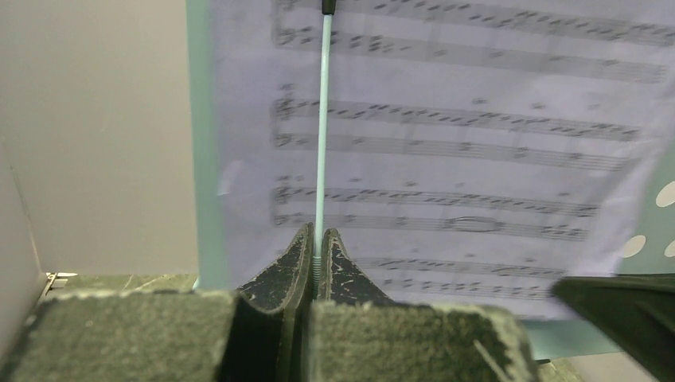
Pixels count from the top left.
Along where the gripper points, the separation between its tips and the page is 5 cm.
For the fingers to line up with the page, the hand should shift 8 cm right.
